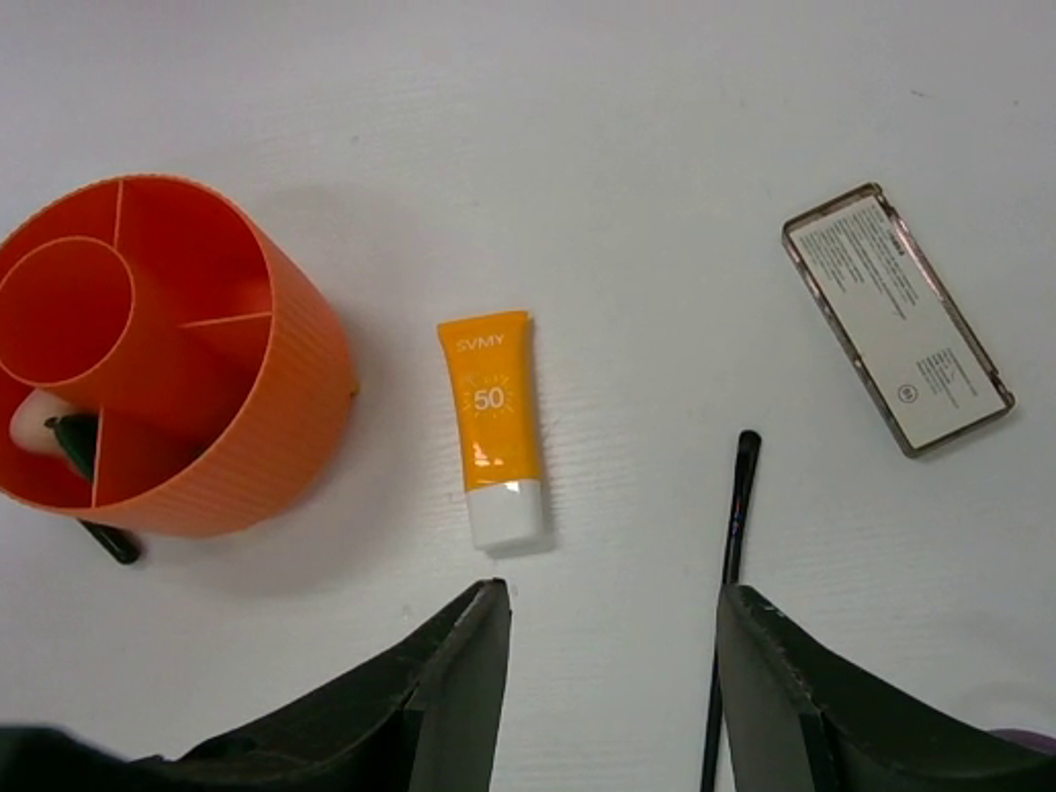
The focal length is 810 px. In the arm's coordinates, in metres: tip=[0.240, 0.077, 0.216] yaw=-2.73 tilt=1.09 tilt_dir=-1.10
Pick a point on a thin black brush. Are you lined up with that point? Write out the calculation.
Thin black brush: pixel (735, 537)
Where the gripper would land if it went straight down: (679, 645)
Error right in the picture ≈ 0.026 m
Error up in the picture ≈ 0.047 m
Picture right, in the arm's axes = (cos(yaw), sin(yaw)) = (cos(-2.73), sin(-2.73)) = (-0.916, -0.400)
Picture up, in the arm's axes = (-sin(yaw), cos(yaw)) = (0.400, -0.916)
Move = error right * picture right + error up * picture up = 0.026 * (-0.916, -0.400) + 0.047 * (0.400, -0.916) = (-0.005, -0.053) m
Target = tip + move = (0.240, 0.077) + (-0.005, -0.053) = (0.235, 0.024) m
Distance to move = sqrt((-0.005)^2 + (-0.053)^2) = 0.053 m
Lined up (within 0.02 m)? 0.053 >= 0.02, so no
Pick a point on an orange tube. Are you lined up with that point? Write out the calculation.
Orange tube: pixel (490, 426)
Where the gripper would land if it went straight down: (679, 645)
Error right in the picture ≈ -0.084 m
Error up in the picture ≈ 0.100 m
Picture right, in the arm's axes = (cos(yaw), sin(yaw)) = (cos(-2.73), sin(-2.73)) = (-0.916, -0.400)
Picture up, in the arm's axes = (-sin(yaw), cos(yaw)) = (0.400, -0.916)
Move = error right * picture right + error up * picture up = -0.084 * (-0.916, -0.400) + 0.100 * (0.400, -0.916) = (0.117, -0.058) m
Target = tip + move = (0.240, 0.077) + (0.117, -0.058) = (0.357, 0.019) m
Distance to move = sqrt(0.117^2 + (-0.058)^2) = 0.131 m
Lined up (within 0.02 m)? 0.131 >= 0.02, so no
